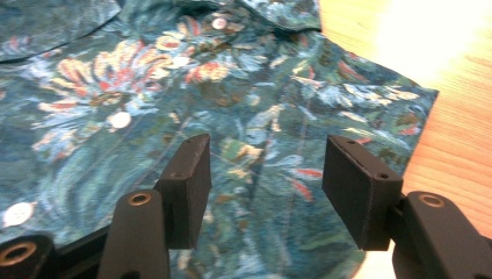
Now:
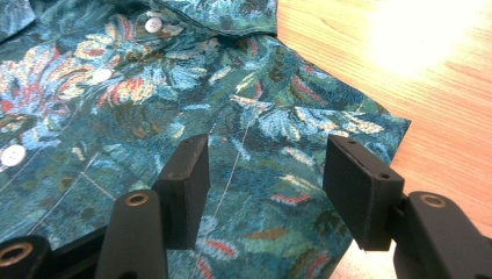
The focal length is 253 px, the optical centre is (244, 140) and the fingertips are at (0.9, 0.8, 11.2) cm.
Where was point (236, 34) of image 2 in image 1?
[291, 29]
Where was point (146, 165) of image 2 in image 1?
[229, 127]
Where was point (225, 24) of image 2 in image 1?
[282, 22]
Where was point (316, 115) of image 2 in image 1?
[361, 89]
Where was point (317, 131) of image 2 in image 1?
[364, 100]
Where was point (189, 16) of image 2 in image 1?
[258, 14]
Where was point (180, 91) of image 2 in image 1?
[249, 72]
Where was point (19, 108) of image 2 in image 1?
[115, 87]
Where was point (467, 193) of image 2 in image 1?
[491, 151]
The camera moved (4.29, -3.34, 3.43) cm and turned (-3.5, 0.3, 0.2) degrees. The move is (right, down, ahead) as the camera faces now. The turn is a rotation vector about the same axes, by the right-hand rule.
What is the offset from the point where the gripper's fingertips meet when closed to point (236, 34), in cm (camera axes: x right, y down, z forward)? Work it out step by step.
In image 1: (291, 29)
Lens distortion: small
Corrected for the turn = (291, 29) rotated by (3.5, -0.3, -0.2) degrees = (291, 10)
Parallax in x = 291 - 236 = 55 px
Pixels from centre = 291 - 244 = 47 px
Depth = (focal length × move right - pixels from centre × move ahead) / parallax = (253 × 4.29 - 47 × 3.43) / 55 = (1085.37 - 161.21) / 55 = 924.16 / 55 = 16.8 cm
Right of the camera = (x - centre x) × depth / focal length = (236 - 244) × 16.8 / 253 = -0.5 cm
Down from the camera = (y - centre y) × depth / focal length = (34 - 140) × 16.8 / 253 = -7.0 cm
From the fingertips = (right, down, depth) - fingertips = (-0.5, -7.0, 16.8) - (0.9, 0.8, 11.2) = (-1.4, -7.8, 5.6) cm
Would the fingertips close on that exact spot? no
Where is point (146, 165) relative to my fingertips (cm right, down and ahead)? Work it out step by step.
In image 1: (229, 127)
Lens distortion: small
Corrected for the turn = (229, 127) rotated by (3.5, -0.3, -0.2) degrees = (228, 111)
Parallax in x = 228 - 146 = 82 px
Pixels from centre = 228 - 244 = -16 px
Depth = (focal length × move right - pixels from centre × move ahead) / parallax = (253 × 4.29 - (-16) × 3.43) / 82 = (1085.37 - (-54.88)) / 82 = 1140.25 / 82 = 13.9 cm
Right of the camera = (x - centre x) × depth / focal length = (146 - 244) × 13.9 / 253 = -5.4 cm
Down from the camera = (y - centre y) × depth / focal length = (165 - 140) × 13.9 / 253 = 1.4 cm
From the fingertips = (right, down, depth) - fingertips = (-5.4, 1.4, 13.9) - (0.9, 0.8, 11.2) = (-6.3, 0.6, 2.7) cm
Would the fingertips close on that exact spot? no
